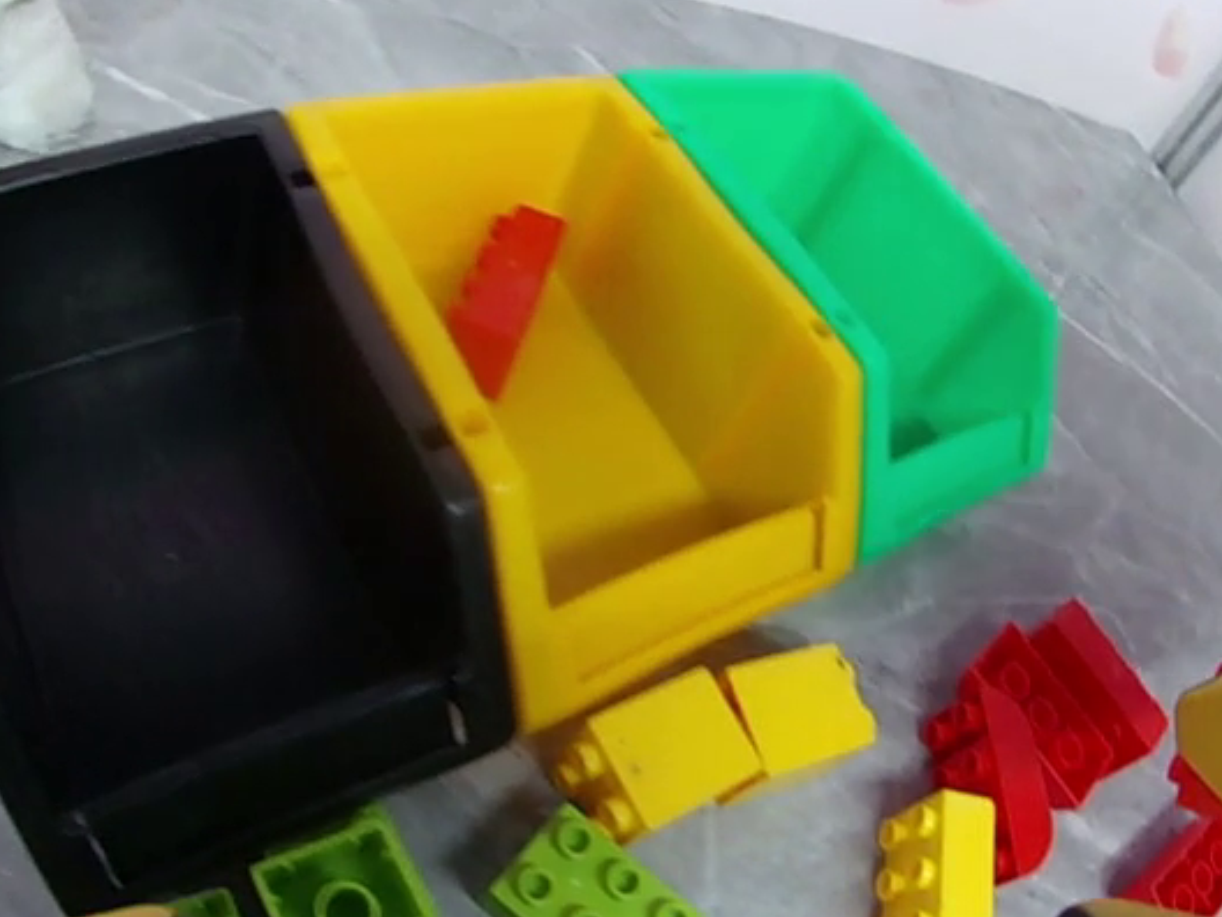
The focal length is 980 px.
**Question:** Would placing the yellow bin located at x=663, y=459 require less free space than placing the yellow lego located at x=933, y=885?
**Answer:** no

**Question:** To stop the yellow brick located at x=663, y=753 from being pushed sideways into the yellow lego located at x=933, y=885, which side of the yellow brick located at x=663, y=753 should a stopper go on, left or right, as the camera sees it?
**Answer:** right

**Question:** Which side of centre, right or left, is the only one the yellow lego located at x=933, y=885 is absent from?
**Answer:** left

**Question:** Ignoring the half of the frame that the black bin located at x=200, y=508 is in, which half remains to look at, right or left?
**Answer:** right

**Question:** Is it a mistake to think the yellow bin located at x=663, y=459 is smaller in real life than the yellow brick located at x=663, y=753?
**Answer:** yes

